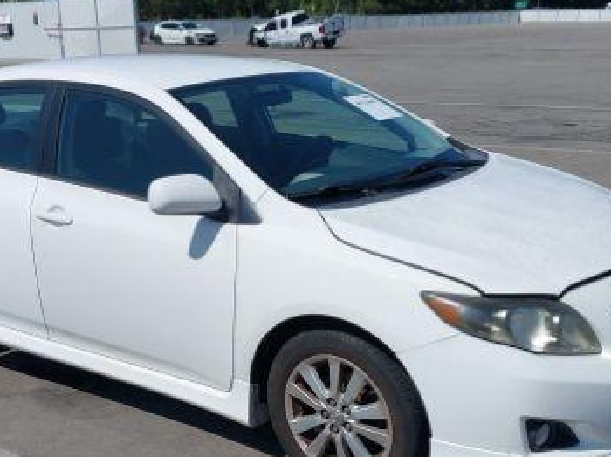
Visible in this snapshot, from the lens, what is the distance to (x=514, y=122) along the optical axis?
574 inches

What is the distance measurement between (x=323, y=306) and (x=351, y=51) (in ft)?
131

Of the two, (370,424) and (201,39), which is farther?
(201,39)

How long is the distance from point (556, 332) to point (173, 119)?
73.2 inches

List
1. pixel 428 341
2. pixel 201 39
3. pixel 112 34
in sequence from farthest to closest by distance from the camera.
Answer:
1. pixel 201 39
2. pixel 112 34
3. pixel 428 341

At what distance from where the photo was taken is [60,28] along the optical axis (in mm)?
29916

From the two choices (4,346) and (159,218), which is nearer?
(159,218)

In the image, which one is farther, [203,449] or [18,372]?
[18,372]

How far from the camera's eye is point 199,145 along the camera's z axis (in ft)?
13.3

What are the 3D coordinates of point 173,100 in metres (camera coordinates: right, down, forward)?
(-0.58, -0.56, 4.23)

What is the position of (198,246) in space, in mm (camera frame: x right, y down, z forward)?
(-435, 75, 3907)

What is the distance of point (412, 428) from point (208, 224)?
1.17m

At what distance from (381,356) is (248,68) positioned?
6.37 feet

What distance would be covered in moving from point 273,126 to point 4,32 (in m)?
41.5

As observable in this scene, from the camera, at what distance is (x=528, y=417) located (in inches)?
128

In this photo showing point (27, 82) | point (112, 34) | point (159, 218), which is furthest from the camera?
point (112, 34)

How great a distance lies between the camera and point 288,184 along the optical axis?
3964 mm

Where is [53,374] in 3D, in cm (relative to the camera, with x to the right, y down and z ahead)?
(-135, 78, 513)

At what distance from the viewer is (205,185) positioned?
3801mm

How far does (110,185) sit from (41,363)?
149 cm

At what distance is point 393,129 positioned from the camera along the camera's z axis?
15.9 ft

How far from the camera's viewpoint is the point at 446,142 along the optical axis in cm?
498

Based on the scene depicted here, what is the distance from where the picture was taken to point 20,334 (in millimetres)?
4788
